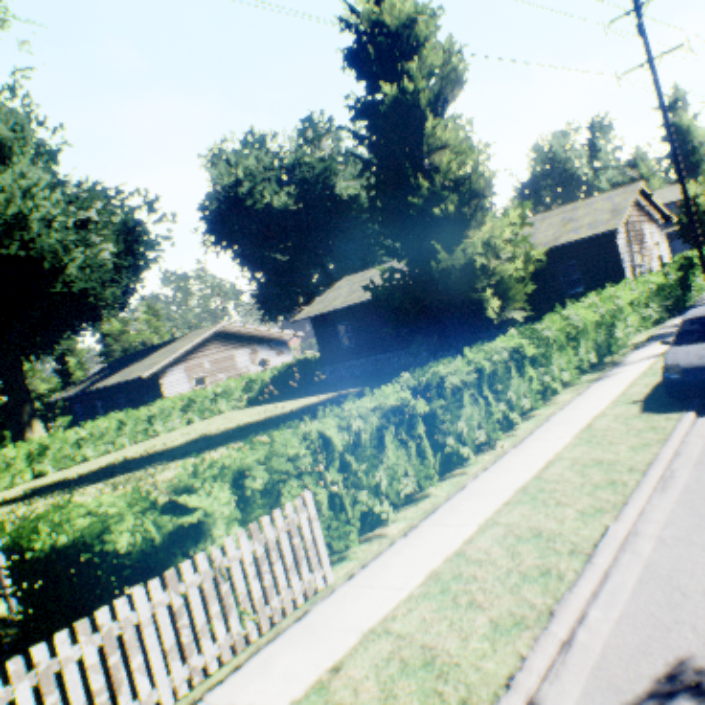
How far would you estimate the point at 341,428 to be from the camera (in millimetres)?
9844

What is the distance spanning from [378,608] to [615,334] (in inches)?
654

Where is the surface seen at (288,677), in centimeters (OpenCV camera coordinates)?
(-60, 321, 646)

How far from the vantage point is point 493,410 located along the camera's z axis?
13.3 meters

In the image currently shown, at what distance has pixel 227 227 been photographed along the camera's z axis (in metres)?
52.2

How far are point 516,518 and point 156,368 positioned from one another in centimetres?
3509

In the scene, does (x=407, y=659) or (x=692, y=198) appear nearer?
(x=407, y=659)

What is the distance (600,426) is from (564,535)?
16.4ft

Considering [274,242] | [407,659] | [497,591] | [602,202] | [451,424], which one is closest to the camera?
[407,659]

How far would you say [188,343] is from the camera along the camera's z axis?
42.2 m

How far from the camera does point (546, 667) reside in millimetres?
5409

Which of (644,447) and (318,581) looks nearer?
(318,581)

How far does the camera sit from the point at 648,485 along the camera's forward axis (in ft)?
27.5

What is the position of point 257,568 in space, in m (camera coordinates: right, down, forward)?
(-1.17, 2.72, 8.22)

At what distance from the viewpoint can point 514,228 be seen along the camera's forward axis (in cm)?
2613

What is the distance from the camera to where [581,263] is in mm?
28541

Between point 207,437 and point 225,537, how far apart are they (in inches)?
874

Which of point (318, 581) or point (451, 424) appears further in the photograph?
point (451, 424)

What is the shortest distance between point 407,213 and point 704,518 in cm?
2171

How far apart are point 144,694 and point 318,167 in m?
48.9

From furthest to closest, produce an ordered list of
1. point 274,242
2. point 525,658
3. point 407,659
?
point 274,242
point 407,659
point 525,658

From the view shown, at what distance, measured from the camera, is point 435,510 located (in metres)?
10.0

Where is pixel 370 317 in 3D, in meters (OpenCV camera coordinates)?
(1.25, -2.29, 37.32)
